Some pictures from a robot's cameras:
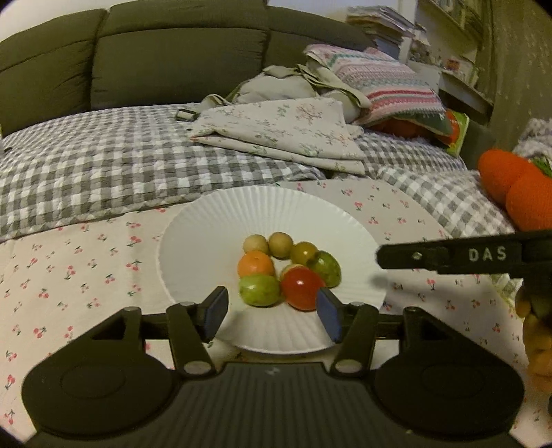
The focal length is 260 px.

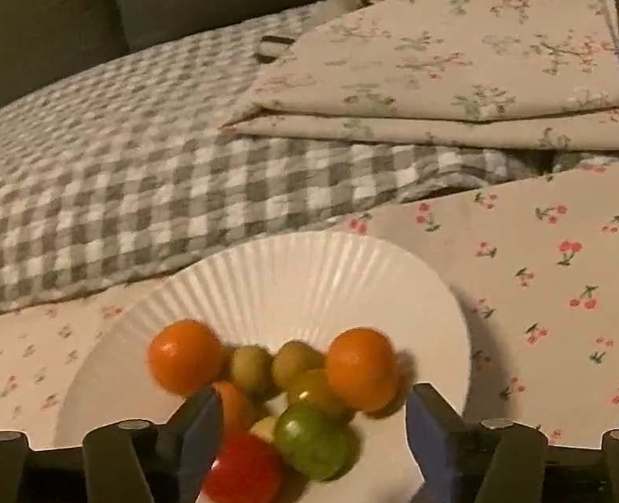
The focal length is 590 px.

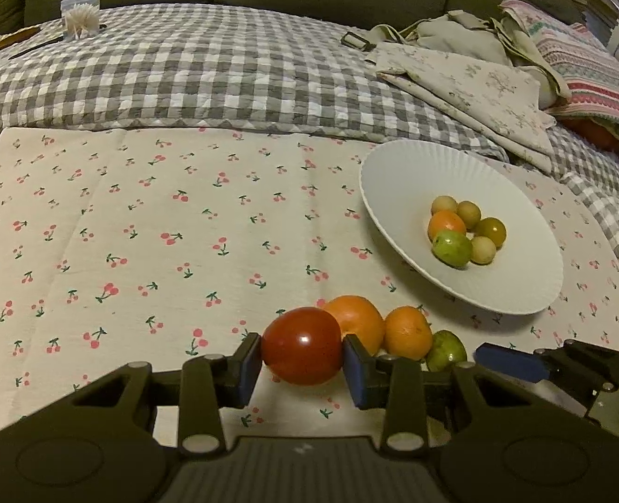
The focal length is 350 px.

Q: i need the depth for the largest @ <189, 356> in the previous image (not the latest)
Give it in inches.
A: 11.5 inches, roughly.
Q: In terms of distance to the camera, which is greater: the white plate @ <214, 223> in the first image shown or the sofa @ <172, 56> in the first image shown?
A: The sofa, by depth.
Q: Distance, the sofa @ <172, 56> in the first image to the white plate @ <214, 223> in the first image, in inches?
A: The distance is about 26.9 inches.
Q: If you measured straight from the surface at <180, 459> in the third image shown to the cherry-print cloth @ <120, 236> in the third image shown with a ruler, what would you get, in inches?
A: I'd say 9.3 inches.
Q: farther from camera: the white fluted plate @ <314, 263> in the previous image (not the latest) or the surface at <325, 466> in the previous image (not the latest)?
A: The white fluted plate @ <314, 263> in the previous image (not the latest) is the more distant one.
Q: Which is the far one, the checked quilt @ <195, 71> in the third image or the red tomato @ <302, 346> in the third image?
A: Looks like the checked quilt.
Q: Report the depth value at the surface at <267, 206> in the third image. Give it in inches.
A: The camera is 11.5 inches from the surface at <267, 206> in the third image.
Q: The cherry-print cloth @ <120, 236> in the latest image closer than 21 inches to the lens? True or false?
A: true
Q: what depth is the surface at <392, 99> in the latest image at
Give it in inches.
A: I'd say 15.8 inches.
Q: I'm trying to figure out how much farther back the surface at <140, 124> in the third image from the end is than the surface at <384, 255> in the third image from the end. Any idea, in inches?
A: The surface at <140, 124> in the third image from the end is farther by 11.0 inches.
